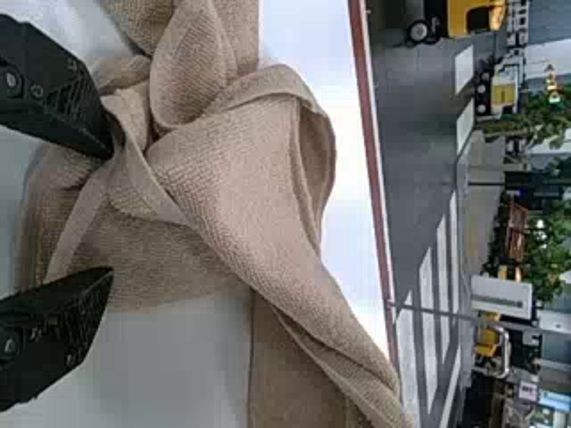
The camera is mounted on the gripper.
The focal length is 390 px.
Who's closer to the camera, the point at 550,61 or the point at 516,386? The point at 516,386
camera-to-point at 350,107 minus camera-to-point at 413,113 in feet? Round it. -11 ft
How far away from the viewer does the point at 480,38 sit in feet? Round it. 27 ft
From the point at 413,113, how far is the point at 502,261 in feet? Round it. 23 ft
